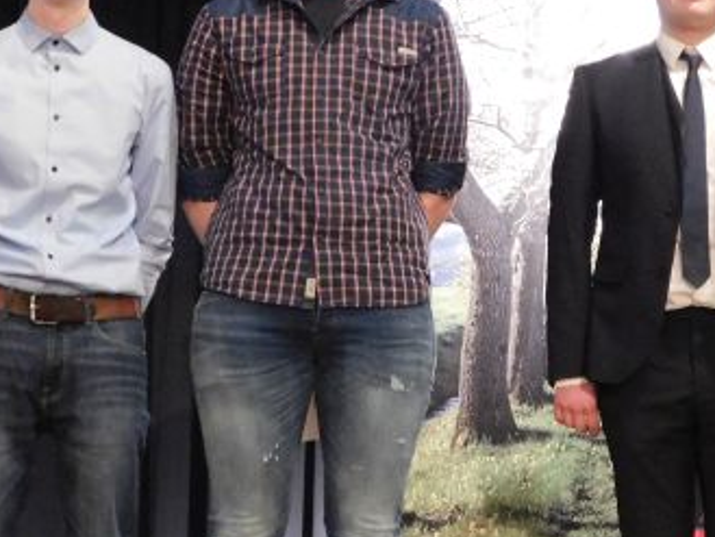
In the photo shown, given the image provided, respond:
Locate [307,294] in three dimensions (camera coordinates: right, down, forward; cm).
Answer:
(-8, 4, 268)

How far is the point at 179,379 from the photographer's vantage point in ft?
16.4

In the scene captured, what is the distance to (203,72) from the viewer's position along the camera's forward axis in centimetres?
285

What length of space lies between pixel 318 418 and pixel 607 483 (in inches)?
36.2

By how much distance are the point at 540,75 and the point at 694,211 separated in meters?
0.97

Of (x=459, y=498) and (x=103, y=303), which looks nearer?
(x=103, y=303)

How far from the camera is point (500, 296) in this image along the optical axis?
3645 millimetres

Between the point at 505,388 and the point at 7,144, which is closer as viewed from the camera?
the point at 7,144

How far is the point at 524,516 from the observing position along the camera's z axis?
3.51 meters

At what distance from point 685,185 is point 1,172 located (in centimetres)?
116

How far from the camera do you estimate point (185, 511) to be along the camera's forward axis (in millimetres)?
5025

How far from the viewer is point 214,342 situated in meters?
2.72

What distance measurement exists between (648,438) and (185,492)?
2.56 metres

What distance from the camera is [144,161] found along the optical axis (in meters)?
2.89

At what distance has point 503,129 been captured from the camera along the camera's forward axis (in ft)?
11.9

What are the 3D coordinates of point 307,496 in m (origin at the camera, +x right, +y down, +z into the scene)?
(-0.15, 0.69, 4.90)

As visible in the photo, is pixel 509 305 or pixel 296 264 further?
pixel 509 305

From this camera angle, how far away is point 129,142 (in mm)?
2851

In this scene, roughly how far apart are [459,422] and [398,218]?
98 cm

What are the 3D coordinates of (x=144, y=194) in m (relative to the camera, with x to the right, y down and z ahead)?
(-0.38, -0.13, 2.89)

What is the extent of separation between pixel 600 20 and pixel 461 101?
84cm
